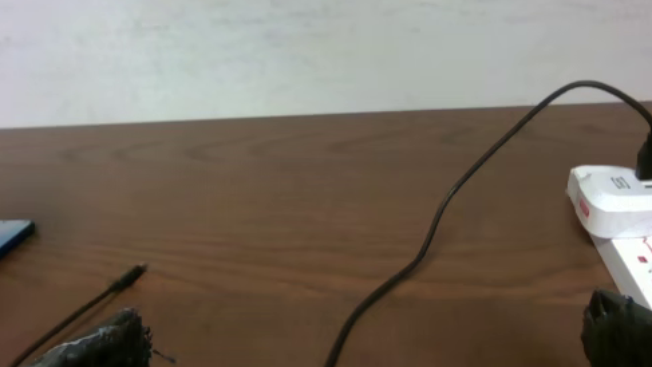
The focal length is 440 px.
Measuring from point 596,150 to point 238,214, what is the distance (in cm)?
38.2

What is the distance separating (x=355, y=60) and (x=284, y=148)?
0.15m

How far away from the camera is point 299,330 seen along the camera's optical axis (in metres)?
0.30

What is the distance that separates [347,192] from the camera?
0.45 meters

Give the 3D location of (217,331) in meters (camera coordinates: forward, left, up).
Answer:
(0.315, 0.077, -0.105)

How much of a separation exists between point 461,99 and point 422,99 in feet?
0.17

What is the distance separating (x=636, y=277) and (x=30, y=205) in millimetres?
596

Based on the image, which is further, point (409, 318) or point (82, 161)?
point (82, 161)

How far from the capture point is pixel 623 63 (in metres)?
0.52

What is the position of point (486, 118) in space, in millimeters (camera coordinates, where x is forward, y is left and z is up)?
(547, -208, 84)

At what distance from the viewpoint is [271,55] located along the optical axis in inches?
23.64

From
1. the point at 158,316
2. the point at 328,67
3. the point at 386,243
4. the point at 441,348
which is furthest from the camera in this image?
the point at 328,67

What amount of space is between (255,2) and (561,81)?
0.41 metres

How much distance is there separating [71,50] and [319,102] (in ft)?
1.23

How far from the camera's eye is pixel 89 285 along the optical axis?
38.0 centimetres

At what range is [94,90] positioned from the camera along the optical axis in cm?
68.6

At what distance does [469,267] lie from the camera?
331mm

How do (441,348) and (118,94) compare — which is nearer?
(441,348)

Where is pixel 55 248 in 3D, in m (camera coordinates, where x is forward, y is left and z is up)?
(0.435, 0.261, -0.063)

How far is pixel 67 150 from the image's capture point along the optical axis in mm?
643

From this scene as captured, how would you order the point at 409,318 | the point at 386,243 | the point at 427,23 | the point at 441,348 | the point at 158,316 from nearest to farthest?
the point at 441,348 → the point at 409,318 → the point at 158,316 → the point at 386,243 → the point at 427,23

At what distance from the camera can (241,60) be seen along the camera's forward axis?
24.15 inches

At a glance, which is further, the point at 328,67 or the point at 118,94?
the point at 118,94
